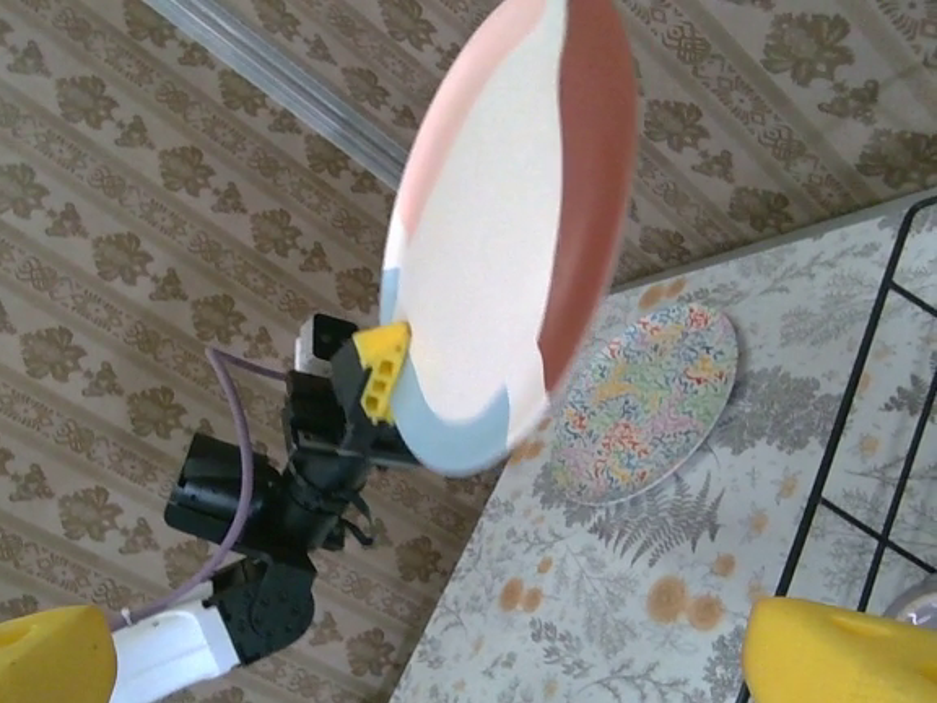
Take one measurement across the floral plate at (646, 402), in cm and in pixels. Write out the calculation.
True size ≈ 25.1 cm
Edge pixels: (553, 481), (732, 330)
Apparent size = √((732 − 553)² + (481 − 330)²) = 234 px
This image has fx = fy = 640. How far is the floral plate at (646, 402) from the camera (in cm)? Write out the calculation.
Depth = focal length × true size ÷ apparent size = 640 × 25.1 ÷ 234 = 68.6 cm
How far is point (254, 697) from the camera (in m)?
0.81
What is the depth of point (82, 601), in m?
0.74
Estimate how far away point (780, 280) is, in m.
0.62
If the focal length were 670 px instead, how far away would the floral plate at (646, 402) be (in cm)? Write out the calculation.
Depth = focal length × true size ÷ apparent size = 670 × 25.1 ÷ 234 = 71.9 cm
